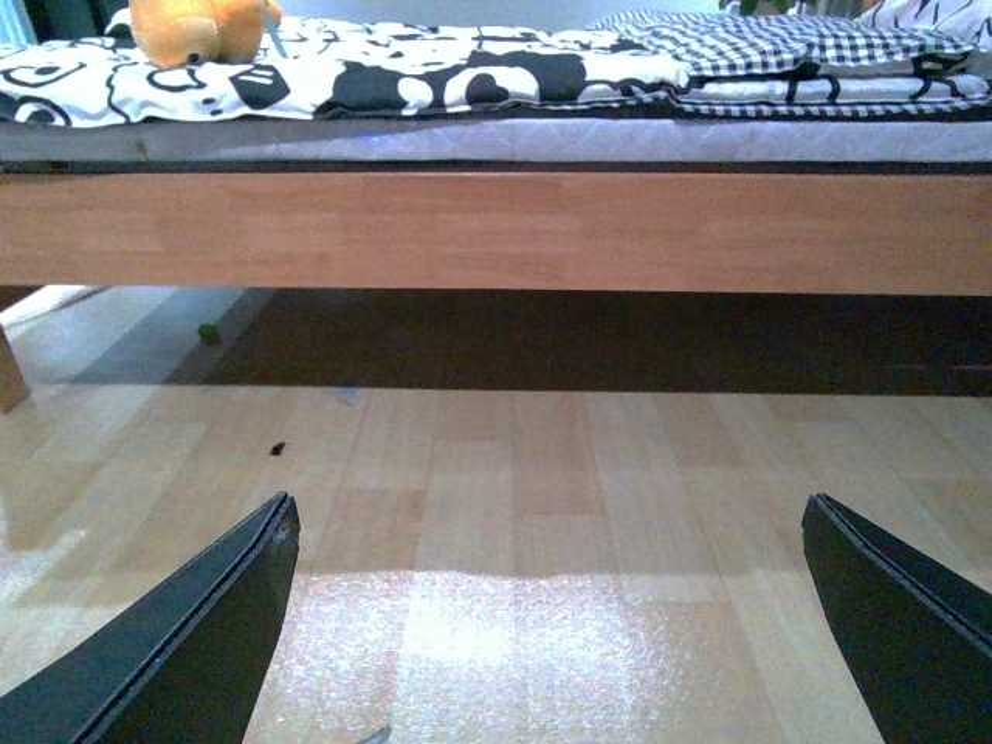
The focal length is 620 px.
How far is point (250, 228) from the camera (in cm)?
83.6
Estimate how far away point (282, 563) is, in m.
0.095
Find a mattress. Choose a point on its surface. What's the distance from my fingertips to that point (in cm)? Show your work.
Where the fingertips would meet: at (543, 517), depth: about 10.0 cm
Mattress: at (245, 140), depth: about 82.4 cm
Ahead = object depth - fingertip depth = 82.4 - 10.0 = 72.4 cm
Right of the fingertips: about -34.4 cm
Down from the fingertips: about -34.3 cm
Total distance = sqrt(ahead^2 + right^2 + down^2) = sqrt(72.4^2 + (-34.4)^2 + (-34.3)^2) = 87.2 cm
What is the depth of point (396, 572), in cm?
76.3
